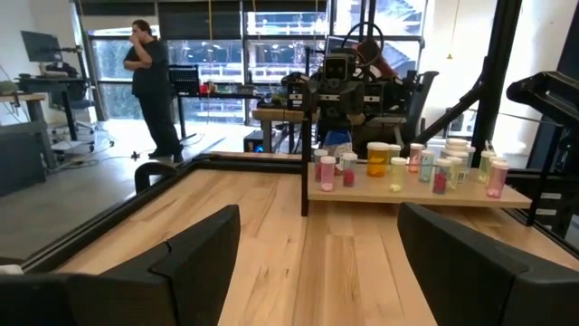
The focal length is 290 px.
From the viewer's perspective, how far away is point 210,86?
13.869 feet

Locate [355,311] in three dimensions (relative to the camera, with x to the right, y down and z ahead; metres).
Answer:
(0.070, 0.162, 0.325)

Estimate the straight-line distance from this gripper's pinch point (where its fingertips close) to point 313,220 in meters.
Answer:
0.429

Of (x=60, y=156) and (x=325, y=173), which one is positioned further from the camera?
(x=60, y=156)

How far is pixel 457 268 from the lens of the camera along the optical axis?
0.074 metres

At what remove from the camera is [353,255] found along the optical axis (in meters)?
0.427

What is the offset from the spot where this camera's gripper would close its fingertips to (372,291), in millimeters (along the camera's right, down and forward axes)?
(87, 134, 247)

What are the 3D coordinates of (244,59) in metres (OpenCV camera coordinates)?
(-0.698, -1.556, 4.278)

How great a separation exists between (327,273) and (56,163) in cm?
404.3

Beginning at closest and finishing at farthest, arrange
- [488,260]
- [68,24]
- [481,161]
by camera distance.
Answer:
1. [488,260]
2. [481,161]
3. [68,24]

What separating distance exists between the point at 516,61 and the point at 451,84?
0.698 meters

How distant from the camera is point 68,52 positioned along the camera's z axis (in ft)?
12.078

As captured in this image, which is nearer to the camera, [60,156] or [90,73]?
[60,156]

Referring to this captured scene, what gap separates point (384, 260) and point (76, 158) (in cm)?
422.4

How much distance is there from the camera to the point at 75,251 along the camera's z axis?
420mm

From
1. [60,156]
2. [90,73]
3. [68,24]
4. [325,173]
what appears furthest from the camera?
[90,73]

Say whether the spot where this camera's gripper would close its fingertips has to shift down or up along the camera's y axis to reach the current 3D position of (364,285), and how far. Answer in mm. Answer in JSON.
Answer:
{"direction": "down", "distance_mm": 131}

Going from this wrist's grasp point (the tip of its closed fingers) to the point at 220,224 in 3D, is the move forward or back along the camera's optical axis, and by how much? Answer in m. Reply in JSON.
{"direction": "back", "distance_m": 0.024}

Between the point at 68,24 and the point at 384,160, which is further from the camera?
the point at 68,24

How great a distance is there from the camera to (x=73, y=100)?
12.634 feet

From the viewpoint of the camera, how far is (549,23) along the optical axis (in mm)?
2781

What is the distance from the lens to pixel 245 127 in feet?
15.038

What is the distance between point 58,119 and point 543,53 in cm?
564.8

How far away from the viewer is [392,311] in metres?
0.325

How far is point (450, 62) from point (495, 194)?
3.907 m

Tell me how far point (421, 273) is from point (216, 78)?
4633 mm

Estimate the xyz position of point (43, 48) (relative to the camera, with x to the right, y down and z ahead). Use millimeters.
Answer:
(-2939, -1387, 3431)
